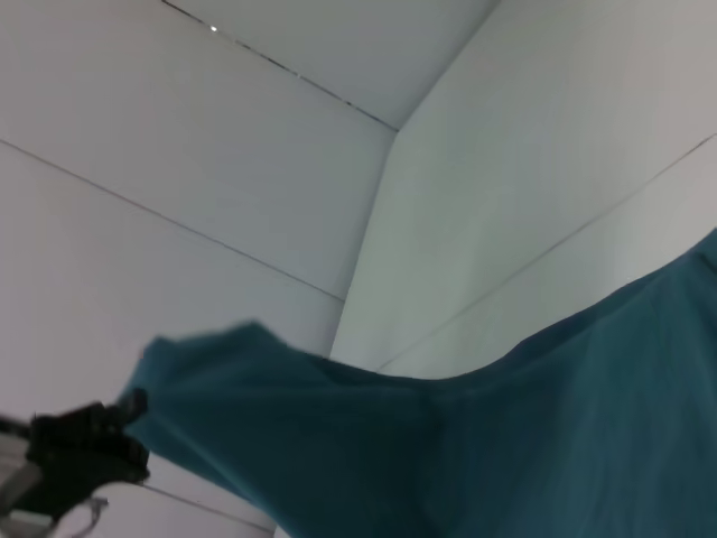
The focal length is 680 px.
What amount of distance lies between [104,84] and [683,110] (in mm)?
922

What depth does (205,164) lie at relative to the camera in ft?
3.742

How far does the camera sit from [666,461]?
13.13 inches

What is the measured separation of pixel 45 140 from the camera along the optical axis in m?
1.036

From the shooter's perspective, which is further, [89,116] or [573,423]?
[89,116]

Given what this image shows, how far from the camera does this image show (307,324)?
112.1cm

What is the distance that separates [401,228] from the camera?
102.2cm

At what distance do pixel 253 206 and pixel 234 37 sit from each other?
1.054 ft

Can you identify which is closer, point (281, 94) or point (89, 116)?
point (89, 116)

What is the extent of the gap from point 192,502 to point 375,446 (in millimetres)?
575

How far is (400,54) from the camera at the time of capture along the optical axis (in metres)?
1.202

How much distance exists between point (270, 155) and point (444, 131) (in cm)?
33.0

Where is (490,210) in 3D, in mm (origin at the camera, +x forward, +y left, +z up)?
(729, -134, 67)

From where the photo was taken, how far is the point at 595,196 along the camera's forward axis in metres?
0.537

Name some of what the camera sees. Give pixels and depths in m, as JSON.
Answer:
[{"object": "draped shirt", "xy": [469, 447], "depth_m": 0.459}]

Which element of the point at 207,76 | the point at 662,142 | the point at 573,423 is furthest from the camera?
the point at 207,76

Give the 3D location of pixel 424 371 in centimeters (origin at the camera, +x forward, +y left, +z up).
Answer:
(70.0, -6.1, -10.3)

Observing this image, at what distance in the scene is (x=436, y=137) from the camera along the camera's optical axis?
1072 millimetres
